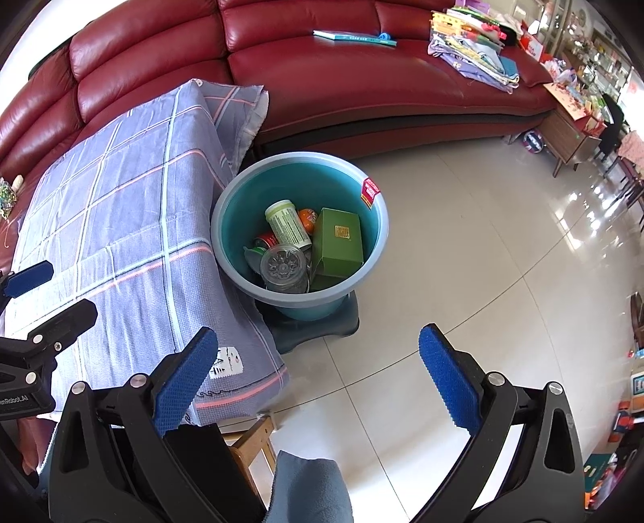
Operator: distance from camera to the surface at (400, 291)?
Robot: 726 mm
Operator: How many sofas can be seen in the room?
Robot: There is one sofa.
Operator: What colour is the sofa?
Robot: Dark red.
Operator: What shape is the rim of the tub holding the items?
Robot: Round.
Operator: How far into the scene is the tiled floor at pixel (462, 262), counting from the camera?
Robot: 765 mm
